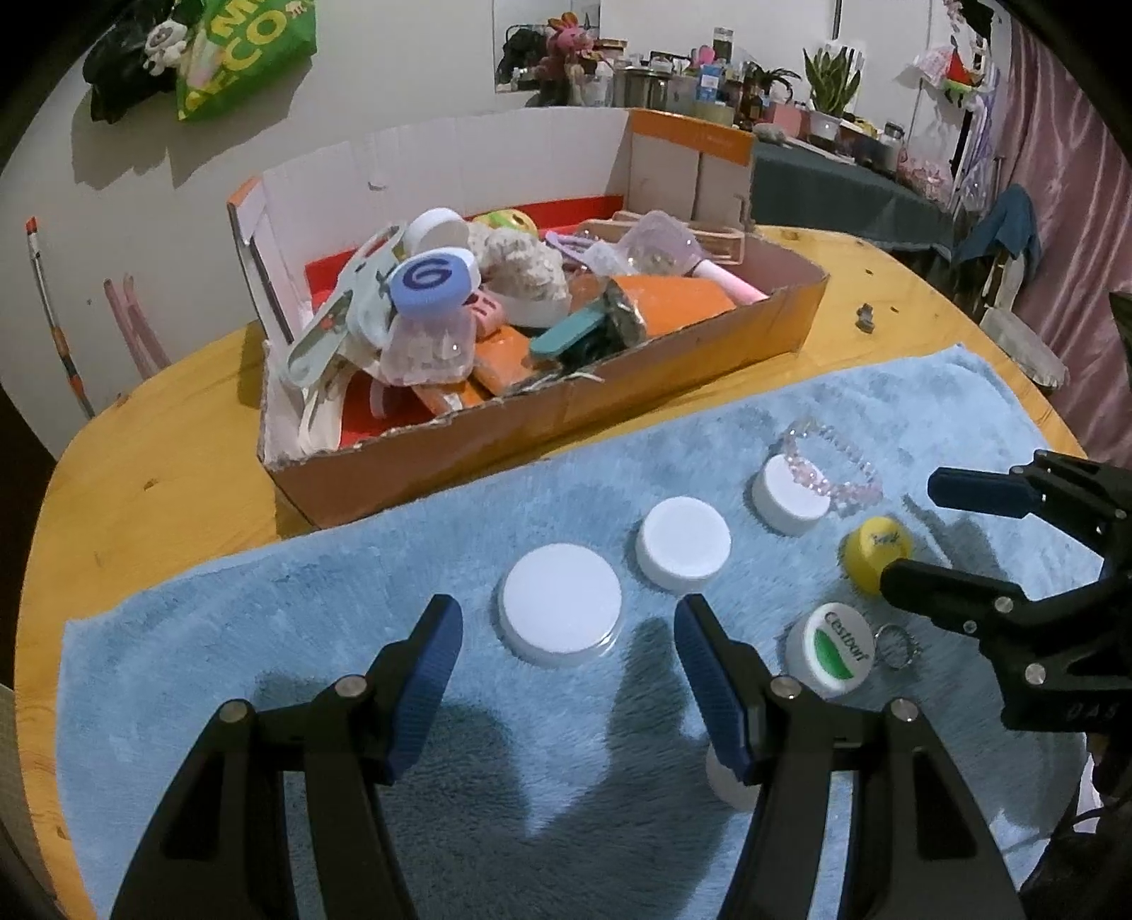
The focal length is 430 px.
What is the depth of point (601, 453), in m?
0.170
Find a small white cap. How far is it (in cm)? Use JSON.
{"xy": [681, 538], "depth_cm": 13.8}
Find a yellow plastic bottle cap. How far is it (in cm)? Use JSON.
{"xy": [882, 541], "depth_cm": 13.5}
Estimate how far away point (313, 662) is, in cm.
12.0
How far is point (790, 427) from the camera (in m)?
0.182
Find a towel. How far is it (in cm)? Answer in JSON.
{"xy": [556, 793], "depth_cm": 10.3}
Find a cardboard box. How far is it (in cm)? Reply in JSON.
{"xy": [324, 202], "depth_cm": 20.2}
